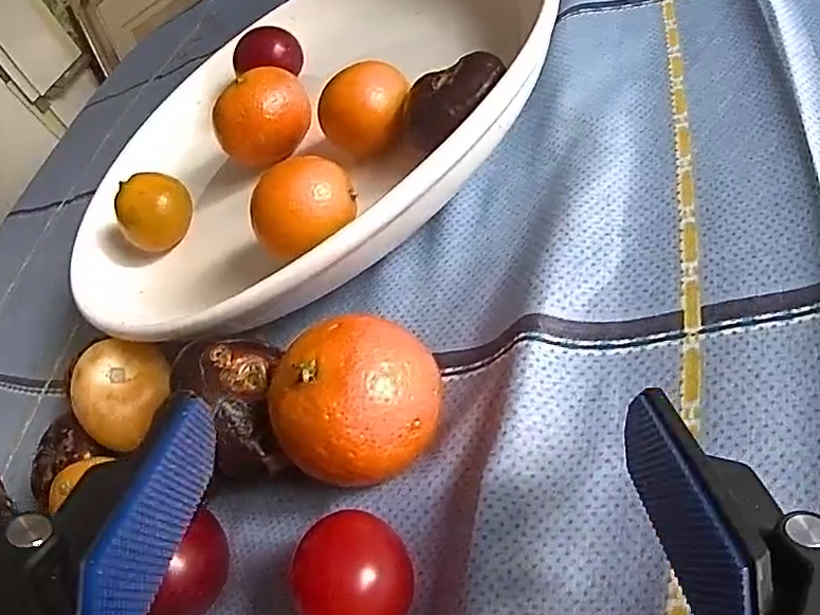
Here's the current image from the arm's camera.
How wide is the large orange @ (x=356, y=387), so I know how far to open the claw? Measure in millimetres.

Approximately 44 millimetres.

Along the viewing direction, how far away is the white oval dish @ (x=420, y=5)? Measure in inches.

Depth: 13.3 inches.

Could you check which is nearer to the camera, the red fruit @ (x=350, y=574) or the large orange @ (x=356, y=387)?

Going with the red fruit.

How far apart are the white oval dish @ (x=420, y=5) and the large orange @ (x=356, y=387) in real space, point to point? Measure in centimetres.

About 24.6 centimetres.

